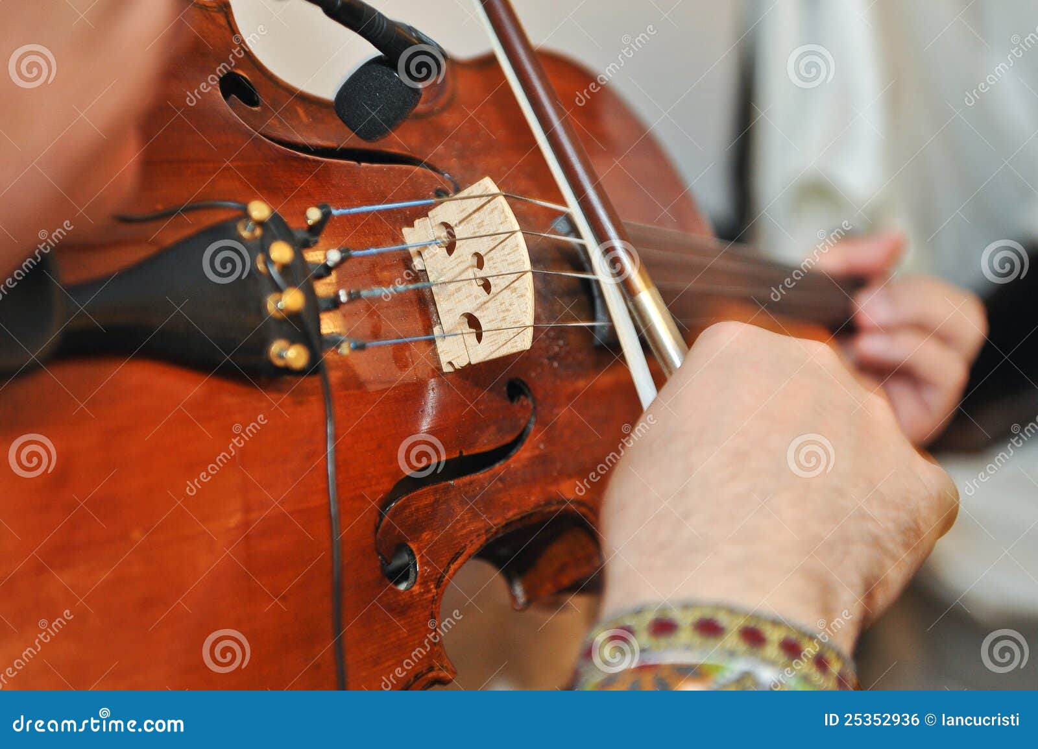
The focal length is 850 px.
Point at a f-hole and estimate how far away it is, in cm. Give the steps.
Location: (449, 474)
Opposite edges: (381, 565), (531, 392)
Apparent size = sqrt((531 - 381)^2 + (565 - 392)^2) = 229 px
True size ≈ 6.8 cm
Distance = focal length * true size / apparent size = 850 * 6.8 / 229 = 25.2 cm
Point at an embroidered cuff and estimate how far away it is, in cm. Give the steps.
Location: (710, 652)
Opposite edges: (584, 650), (851, 663)
Apparent size = sqrt((851 - 584)^2 + (663 - 650)^2) = 267 px
True size ≈ 6.1 cm
Distance = focal length * true size / apparent size = 850 * 6.1 / 267 = 19.4 cm
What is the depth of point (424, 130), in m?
0.29
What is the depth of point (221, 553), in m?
0.22
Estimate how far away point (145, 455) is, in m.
0.21
